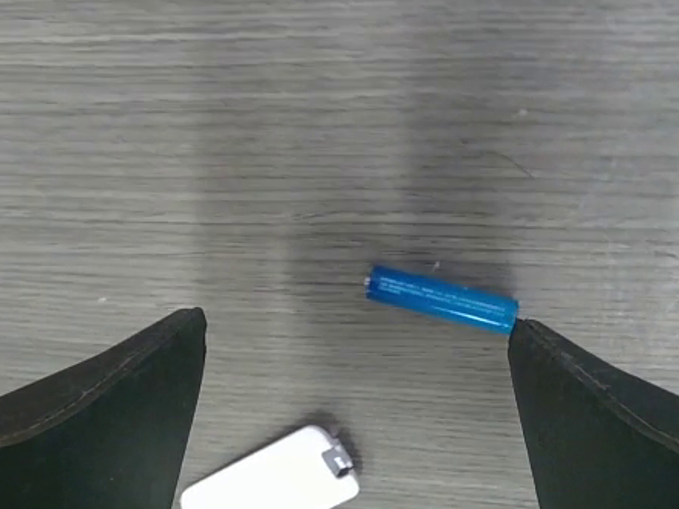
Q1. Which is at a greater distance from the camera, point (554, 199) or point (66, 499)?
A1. Point (554, 199).

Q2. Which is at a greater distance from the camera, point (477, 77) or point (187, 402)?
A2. Point (477, 77).

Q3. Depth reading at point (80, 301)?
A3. Roughly 19.5 centimetres.

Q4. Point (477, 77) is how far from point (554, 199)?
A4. Roughly 4.0 centimetres.

